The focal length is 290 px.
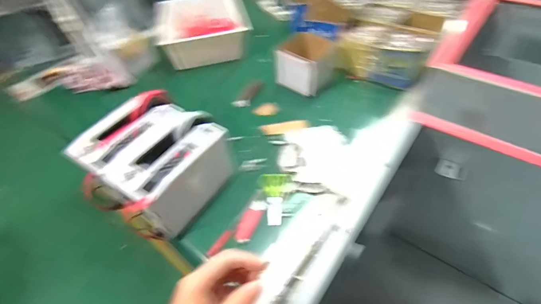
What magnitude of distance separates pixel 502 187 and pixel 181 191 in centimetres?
53.2

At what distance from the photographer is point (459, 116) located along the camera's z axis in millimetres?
470

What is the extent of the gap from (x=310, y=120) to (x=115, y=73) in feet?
2.230

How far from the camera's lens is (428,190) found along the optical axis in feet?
1.486

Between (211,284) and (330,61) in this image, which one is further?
(330,61)

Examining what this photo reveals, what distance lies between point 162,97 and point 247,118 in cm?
27.0

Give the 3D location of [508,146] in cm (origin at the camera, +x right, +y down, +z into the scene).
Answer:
(29.3, -0.7, 35.3)

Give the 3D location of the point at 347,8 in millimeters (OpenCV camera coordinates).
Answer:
(246, -460, 921)

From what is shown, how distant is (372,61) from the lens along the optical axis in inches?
34.55

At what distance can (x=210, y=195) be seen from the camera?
673 mm

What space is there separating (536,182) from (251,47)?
0.904m

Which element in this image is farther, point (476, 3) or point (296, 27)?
point (296, 27)

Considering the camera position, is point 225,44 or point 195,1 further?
point 195,1

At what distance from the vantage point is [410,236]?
19.01 inches

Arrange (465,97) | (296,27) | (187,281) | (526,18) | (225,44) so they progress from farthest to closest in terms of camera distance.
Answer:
1. (296,27)
2. (225,44)
3. (526,18)
4. (465,97)
5. (187,281)

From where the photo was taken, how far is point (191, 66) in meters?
1.050

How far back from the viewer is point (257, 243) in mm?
602

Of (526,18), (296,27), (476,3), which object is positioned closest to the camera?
(476,3)

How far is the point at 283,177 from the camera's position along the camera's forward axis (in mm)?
678

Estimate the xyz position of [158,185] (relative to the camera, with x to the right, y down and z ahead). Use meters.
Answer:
(-0.206, 0.061, 0.528)

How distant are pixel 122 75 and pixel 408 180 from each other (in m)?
0.946

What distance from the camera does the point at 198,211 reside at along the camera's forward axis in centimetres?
64.6

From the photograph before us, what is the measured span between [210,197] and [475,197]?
502mm
